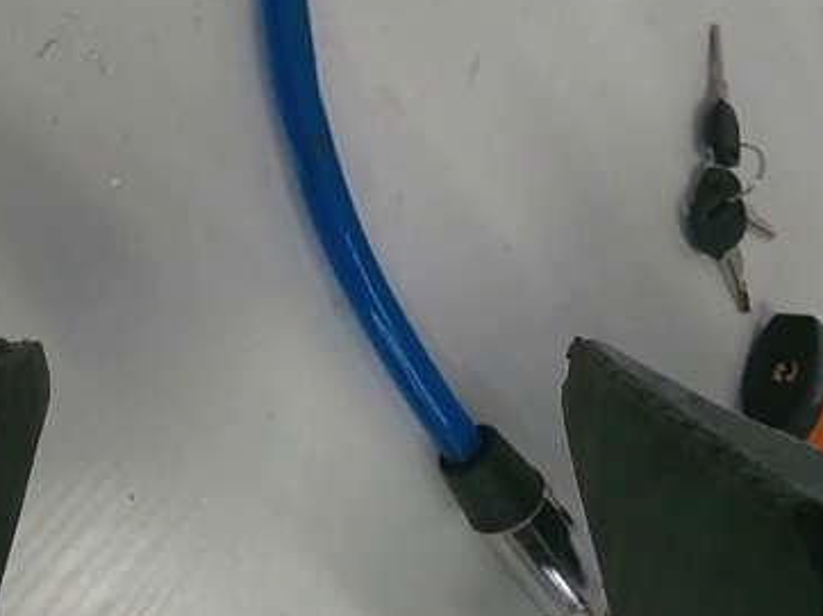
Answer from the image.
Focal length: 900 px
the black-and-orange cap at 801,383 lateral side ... right
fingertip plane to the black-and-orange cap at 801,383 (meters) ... 0.09
